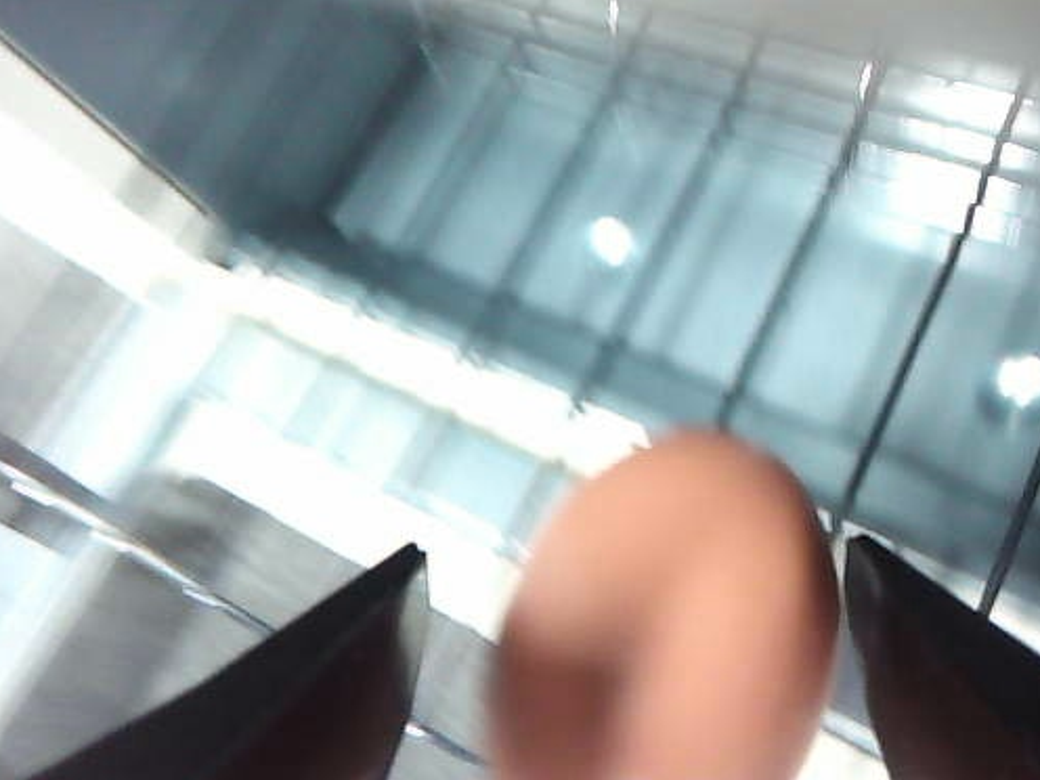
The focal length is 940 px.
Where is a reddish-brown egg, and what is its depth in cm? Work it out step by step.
Pixel: (657, 697)
Edge pixels: (502, 640), (835, 640)
Apparent size = 835 - 502 = 333 px
Real size ≈ 4.1 cm
Distance = focal length · real size / apparent size = 940 · 4.1 / 333 = 11.6 cm
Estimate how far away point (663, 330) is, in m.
0.24
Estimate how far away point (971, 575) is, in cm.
20.0
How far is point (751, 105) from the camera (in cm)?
25.4
